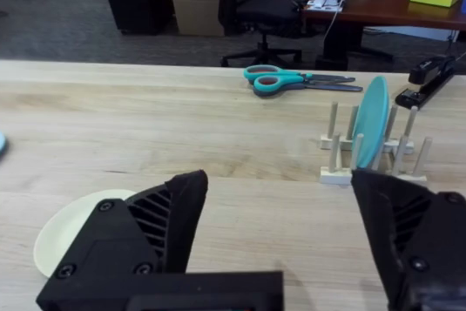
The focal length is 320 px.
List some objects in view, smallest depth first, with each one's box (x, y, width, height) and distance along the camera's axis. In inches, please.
- white plate: [33, 189, 102, 88]; 13.2 in
- light blue plate: [352, 76, 37, 92]; 14.3 in
- black stapler: [395, 56, 61, 53]; 20.4 in
- teal scissors: [244, 65, 119, 32]; 22.1 in

